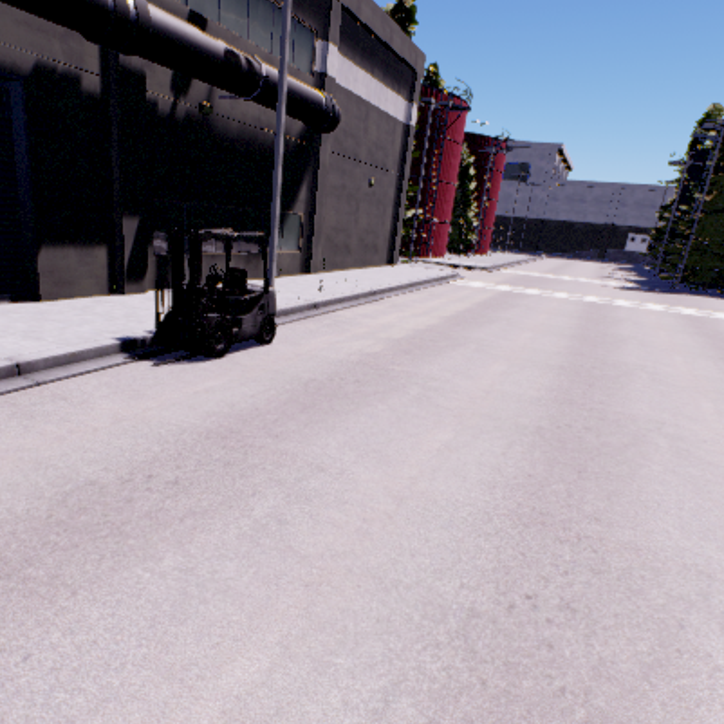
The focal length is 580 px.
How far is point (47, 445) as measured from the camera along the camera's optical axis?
6.13 m

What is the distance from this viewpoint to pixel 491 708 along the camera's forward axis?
328 cm

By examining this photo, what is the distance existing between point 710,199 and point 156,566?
4749 centimetres

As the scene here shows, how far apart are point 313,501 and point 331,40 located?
22.3 meters

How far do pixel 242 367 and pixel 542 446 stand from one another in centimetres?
525

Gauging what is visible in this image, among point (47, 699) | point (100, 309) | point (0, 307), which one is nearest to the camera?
point (47, 699)

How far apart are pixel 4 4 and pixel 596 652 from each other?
1427 cm

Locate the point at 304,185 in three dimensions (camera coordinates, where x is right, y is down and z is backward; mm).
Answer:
(-2388, -6834, -23828)

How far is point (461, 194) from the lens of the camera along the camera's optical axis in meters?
63.5

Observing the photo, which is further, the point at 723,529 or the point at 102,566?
the point at 723,529

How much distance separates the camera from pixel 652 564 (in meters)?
5.20

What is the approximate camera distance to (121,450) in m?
6.22

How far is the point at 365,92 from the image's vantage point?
2785cm

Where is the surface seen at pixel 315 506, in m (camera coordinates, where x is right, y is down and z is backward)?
(-0.47, 1.43, -5.48)

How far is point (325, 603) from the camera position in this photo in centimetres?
403

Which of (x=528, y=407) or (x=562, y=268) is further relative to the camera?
(x=562, y=268)

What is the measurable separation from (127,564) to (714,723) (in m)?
4.06

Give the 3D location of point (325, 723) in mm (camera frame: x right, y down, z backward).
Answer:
(-202, 2024, -2998)

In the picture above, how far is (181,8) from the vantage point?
52.3 feet

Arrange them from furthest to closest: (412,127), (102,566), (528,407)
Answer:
1. (412,127)
2. (528,407)
3. (102,566)

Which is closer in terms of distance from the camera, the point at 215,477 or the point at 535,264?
the point at 215,477

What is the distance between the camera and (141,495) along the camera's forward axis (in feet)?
17.3

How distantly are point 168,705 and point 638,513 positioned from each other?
203 inches
